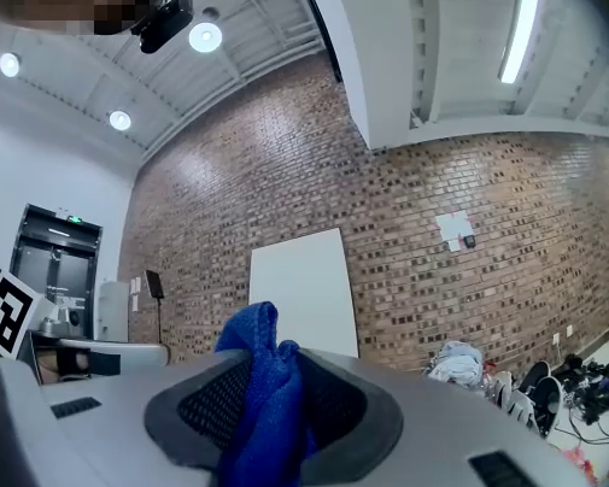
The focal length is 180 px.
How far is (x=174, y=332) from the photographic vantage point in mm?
1928

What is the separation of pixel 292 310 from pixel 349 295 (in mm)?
458

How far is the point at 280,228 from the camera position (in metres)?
1.838

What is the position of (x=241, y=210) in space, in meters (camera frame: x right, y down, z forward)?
(-0.738, -0.407, 2.079)

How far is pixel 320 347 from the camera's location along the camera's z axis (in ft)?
3.912

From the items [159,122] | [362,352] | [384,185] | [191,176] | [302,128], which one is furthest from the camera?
[159,122]

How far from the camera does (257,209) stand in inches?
79.00

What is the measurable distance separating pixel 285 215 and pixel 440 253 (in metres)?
1.447

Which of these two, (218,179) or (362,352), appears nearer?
(362,352)

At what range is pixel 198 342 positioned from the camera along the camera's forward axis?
5.775 ft

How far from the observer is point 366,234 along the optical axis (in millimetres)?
1564

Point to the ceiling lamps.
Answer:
[205, 37]

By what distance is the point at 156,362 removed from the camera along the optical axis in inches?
4.63

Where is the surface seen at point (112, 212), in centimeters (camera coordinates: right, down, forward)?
(-478.0, -93.5, 312.7)

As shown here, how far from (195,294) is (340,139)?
2.517 metres

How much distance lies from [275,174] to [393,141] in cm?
130.7

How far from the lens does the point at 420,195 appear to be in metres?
1.505

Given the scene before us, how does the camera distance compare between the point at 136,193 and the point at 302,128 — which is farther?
the point at 136,193
